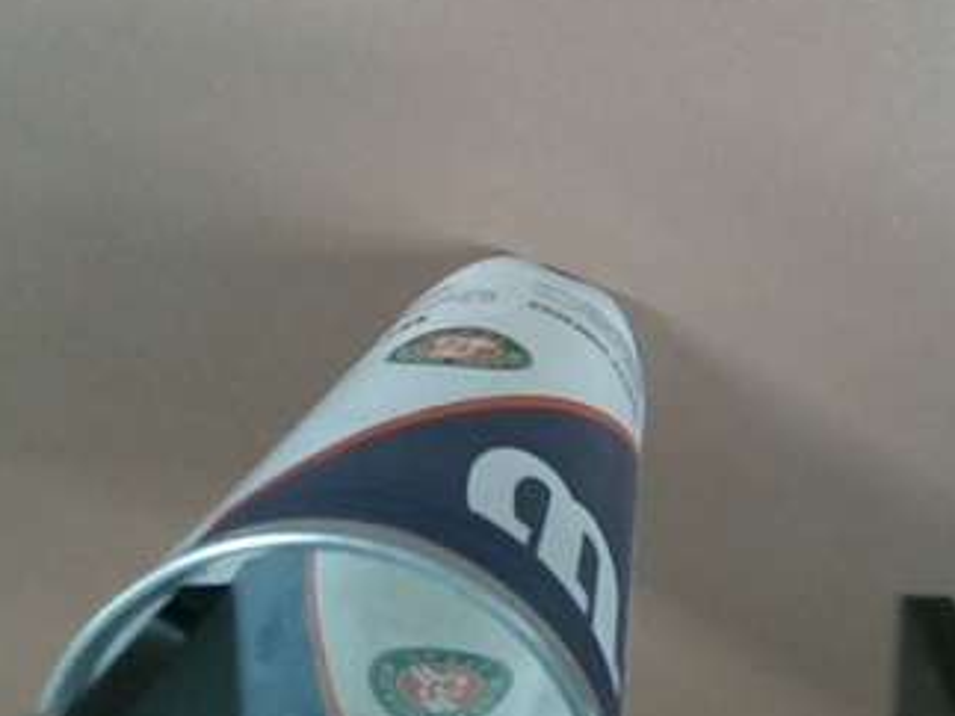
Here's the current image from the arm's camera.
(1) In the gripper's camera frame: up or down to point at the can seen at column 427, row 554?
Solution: up
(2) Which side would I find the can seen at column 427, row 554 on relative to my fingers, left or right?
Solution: left
